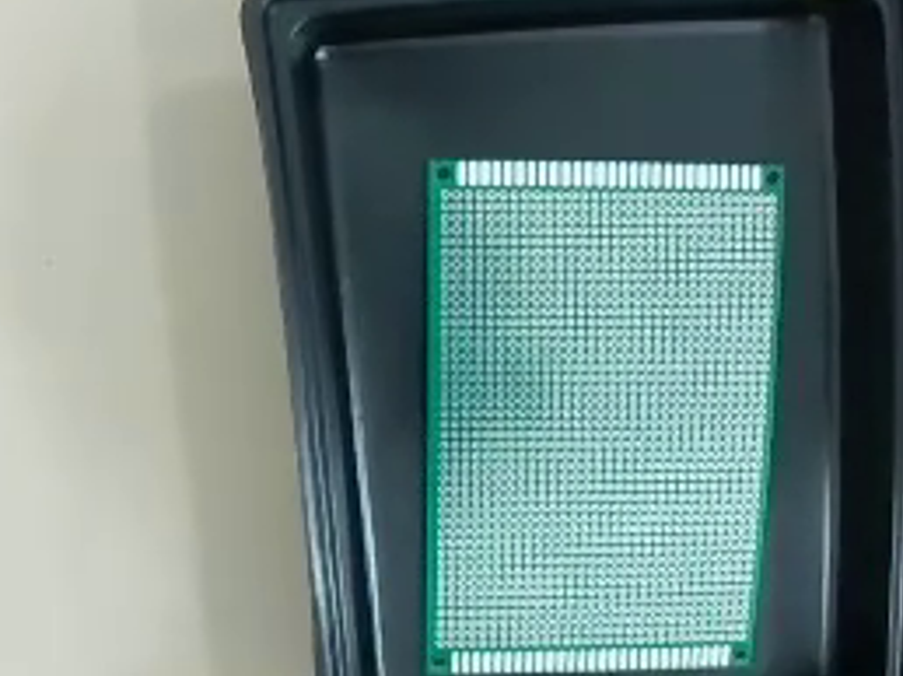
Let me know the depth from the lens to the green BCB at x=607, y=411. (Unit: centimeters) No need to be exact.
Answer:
Approx. 28 centimeters.
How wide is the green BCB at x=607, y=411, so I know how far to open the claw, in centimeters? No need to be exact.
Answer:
Approx. 8 centimeters.
